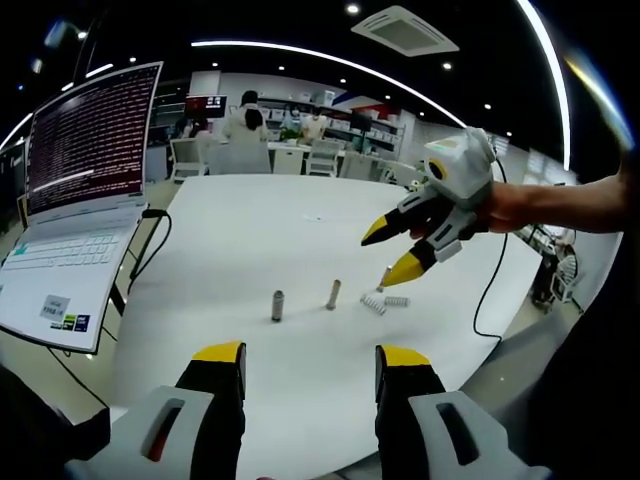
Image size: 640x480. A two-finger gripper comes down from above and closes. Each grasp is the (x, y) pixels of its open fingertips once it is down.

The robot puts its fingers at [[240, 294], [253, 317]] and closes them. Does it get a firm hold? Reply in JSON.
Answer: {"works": false, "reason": "misses"}

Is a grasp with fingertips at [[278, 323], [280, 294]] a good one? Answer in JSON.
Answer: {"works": true}

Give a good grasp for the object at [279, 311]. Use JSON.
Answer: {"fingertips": [[258, 307], [296, 308]]}

